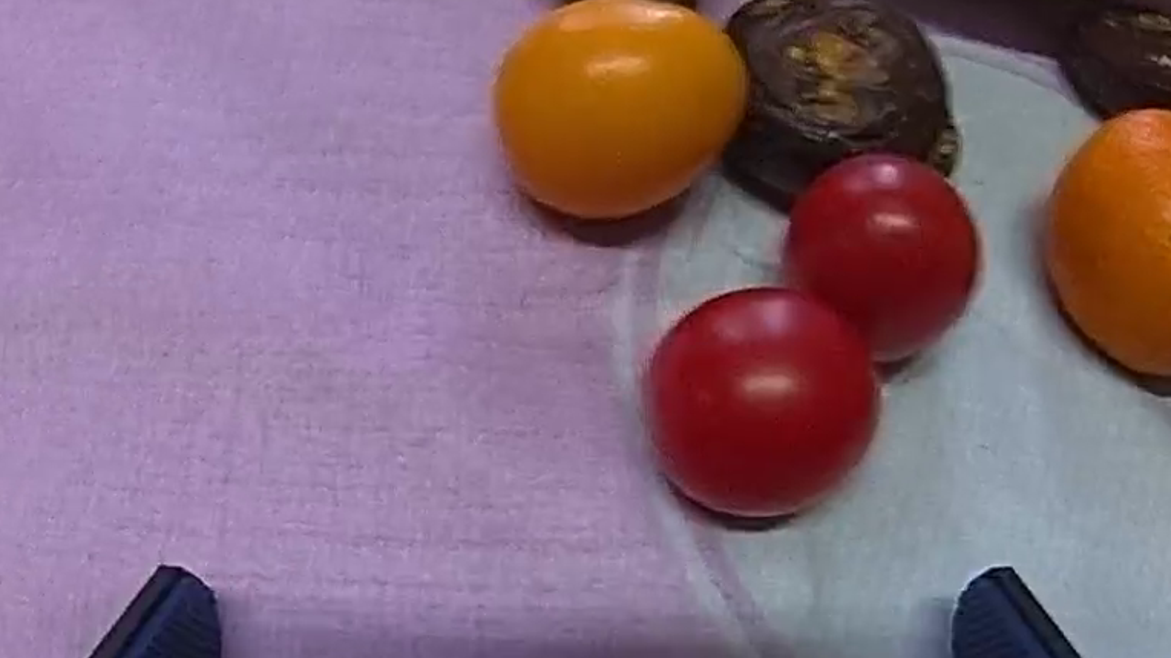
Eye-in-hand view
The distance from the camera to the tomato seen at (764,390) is 112 millimeters.
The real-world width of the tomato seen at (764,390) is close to 30 millimeters.
